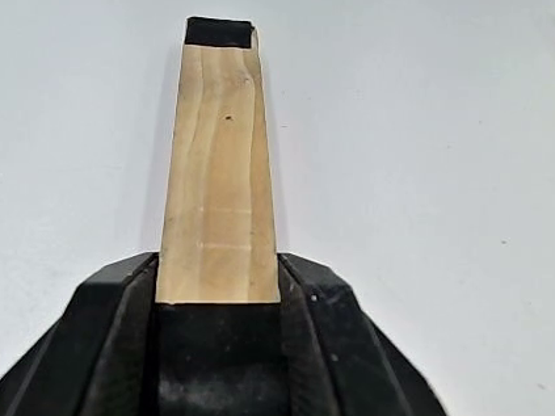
Which sits further from the lens, the point at (449,303) or the point at (282,265)?
point at (449,303)

Estimate how far from the lens the loose crossbar near (217,166) is. In mm, please. Number only.
112

Determine the additional camera distance of the point at (100,103) over the point at (491,370). In mm, please. Number only.
34

Any idea how far the loose crossbar near (217,166) is from the point at (491,370)? In mm, please. Number only.
88

